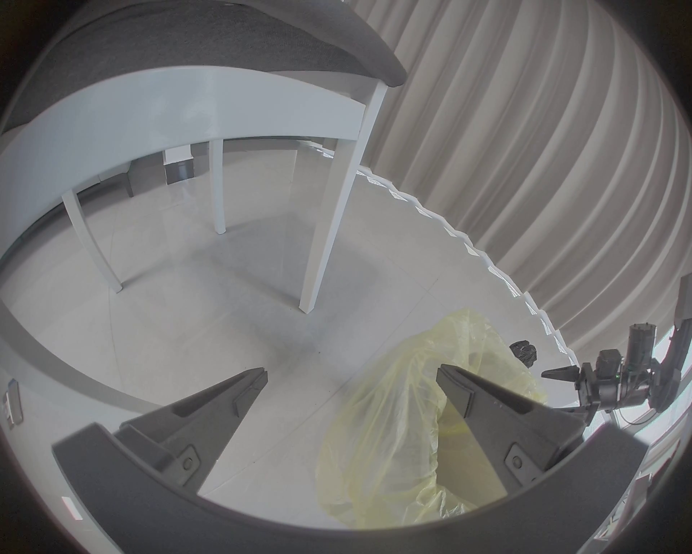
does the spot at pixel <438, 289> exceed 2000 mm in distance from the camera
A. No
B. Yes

A

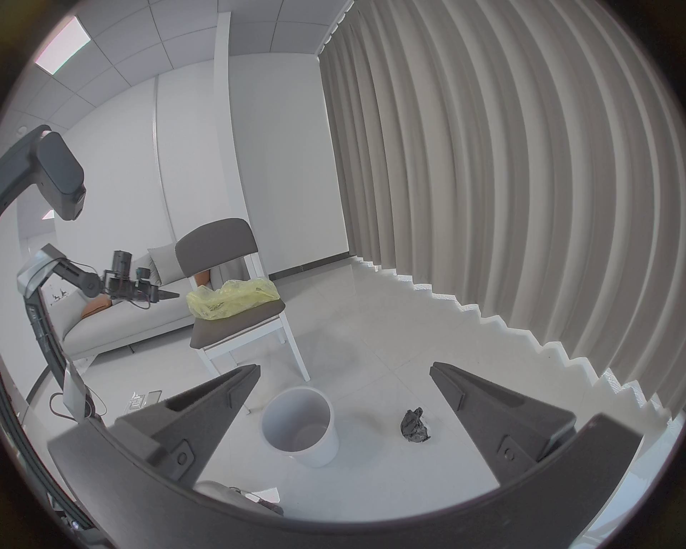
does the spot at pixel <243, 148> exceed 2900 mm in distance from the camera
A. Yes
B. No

B

